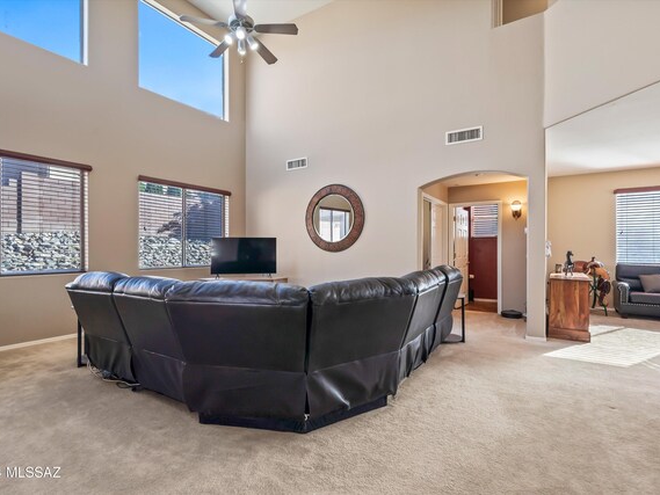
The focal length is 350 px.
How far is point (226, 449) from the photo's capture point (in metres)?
2.03

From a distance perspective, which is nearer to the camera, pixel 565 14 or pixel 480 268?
pixel 565 14

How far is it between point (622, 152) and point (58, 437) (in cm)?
725

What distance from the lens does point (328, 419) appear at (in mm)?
2330

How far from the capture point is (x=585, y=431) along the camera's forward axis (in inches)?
87.5

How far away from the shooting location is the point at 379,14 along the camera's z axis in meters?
5.59

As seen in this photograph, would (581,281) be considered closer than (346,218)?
Yes

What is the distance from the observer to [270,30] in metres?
4.23

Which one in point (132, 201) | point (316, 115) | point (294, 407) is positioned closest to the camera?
point (294, 407)

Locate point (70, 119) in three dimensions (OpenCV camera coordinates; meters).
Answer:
(-3.37, -1.65, 4.57)

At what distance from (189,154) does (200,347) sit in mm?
4720

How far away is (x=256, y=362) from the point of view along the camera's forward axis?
218 centimetres

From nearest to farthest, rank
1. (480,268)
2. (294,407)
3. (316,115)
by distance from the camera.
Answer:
(294,407)
(316,115)
(480,268)

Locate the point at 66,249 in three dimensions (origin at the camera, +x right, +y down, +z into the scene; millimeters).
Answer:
(-3428, 31, 4584)

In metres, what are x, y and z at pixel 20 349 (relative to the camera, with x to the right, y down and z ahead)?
(-3.56, 1.18, 4.05)

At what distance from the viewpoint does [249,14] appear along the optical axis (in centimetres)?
623

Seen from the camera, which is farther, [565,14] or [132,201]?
[132,201]

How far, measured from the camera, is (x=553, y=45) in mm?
4214

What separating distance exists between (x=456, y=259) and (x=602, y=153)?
2.90m

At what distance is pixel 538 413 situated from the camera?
8.12 feet

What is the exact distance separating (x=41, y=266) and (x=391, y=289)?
447cm

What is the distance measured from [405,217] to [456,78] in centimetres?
207

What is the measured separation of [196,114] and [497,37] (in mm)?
4814
